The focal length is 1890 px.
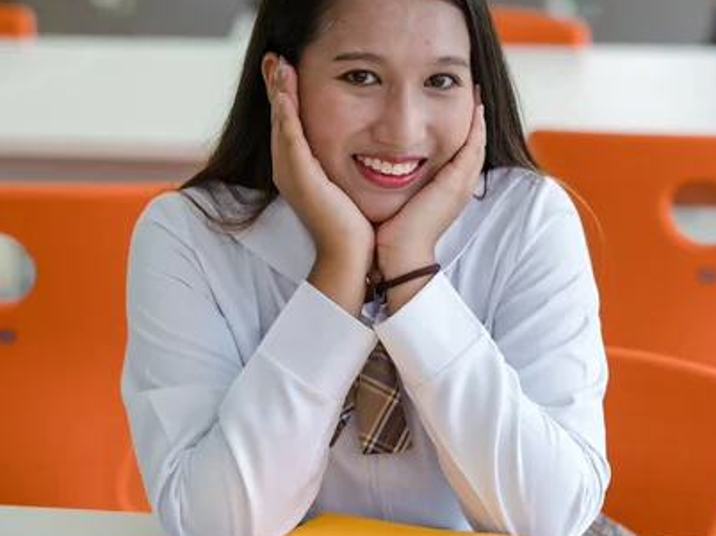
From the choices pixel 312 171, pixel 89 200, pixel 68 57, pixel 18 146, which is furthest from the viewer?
pixel 68 57

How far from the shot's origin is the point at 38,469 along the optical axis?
229 cm

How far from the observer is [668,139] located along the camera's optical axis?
2.46m

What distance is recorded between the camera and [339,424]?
1.72 m

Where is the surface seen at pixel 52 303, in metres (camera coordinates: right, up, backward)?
(-0.35, -0.04, -2.19)

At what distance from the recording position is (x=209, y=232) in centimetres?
177

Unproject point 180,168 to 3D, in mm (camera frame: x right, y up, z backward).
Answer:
(-297, 167, -3166)

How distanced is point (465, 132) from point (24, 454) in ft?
2.64

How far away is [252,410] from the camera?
1608 millimetres

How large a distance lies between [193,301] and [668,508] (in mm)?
555

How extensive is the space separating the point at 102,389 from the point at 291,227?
1.83 ft

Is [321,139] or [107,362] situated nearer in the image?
[321,139]

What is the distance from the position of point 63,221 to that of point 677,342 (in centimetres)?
92

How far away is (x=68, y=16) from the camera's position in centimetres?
520

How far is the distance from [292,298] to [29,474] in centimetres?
77

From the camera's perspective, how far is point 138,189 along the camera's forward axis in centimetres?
215

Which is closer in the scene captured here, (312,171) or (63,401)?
(312,171)

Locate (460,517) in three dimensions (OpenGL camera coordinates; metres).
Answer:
(0.10, -0.23, -1.77)

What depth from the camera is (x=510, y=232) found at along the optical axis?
70.6 inches

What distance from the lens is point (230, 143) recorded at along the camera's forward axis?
1.86m

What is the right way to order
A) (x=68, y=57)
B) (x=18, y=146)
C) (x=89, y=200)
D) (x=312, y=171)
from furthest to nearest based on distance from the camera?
(x=68, y=57) > (x=18, y=146) > (x=89, y=200) > (x=312, y=171)

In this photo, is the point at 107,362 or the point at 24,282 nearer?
the point at 107,362

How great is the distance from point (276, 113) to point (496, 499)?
421 millimetres
